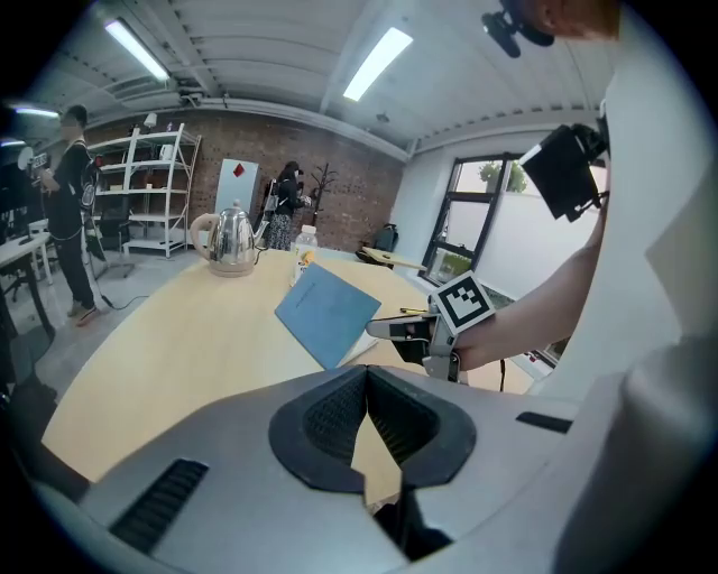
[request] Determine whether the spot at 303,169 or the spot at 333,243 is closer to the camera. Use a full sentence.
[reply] The spot at 303,169 and the spot at 333,243 differ in depth, and the closer of them is the spot at 303,169.
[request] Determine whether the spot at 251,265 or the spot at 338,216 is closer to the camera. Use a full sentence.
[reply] The spot at 251,265 and the spot at 338,216 differ in depth, and the closer of them is the spot at 251,265.
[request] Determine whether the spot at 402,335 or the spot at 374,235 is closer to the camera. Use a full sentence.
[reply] The spot at 402,335 and the spot at 374,235 differ in depth, and the closer of them is the spot at 402,335.
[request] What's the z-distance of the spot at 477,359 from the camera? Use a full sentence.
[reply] The z-distance from the camera to the spot at 477,359 is 0.19 m.
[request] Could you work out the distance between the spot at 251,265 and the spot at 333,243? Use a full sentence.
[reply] From the spot at 251,265 to the spot at 333,243 it is 2.95 m.
